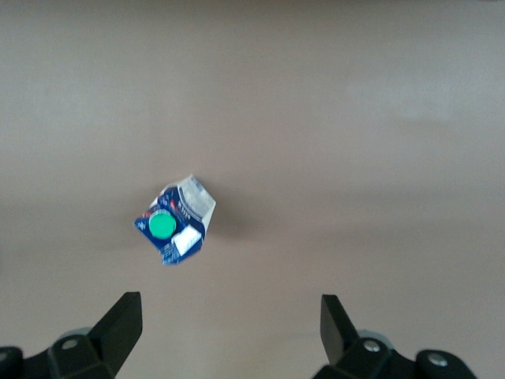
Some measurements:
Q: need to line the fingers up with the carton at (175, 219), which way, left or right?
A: left
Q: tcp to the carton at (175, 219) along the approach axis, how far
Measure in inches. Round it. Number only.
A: 9
